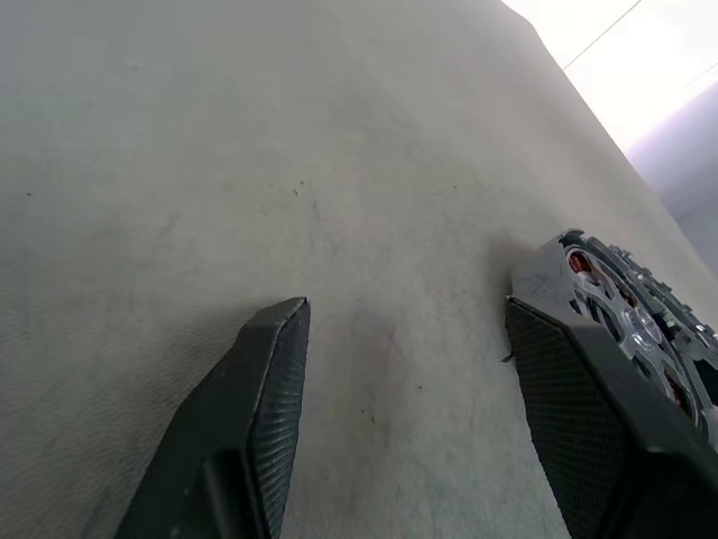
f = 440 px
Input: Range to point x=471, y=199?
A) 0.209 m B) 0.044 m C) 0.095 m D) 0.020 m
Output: A
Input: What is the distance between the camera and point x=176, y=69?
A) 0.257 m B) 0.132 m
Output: B
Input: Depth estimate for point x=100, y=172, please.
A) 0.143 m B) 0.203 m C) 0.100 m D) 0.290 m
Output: C
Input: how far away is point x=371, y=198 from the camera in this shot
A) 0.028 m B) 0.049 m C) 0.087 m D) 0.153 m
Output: D
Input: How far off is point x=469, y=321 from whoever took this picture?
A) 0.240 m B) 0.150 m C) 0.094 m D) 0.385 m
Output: B
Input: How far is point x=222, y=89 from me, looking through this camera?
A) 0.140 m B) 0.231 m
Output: A
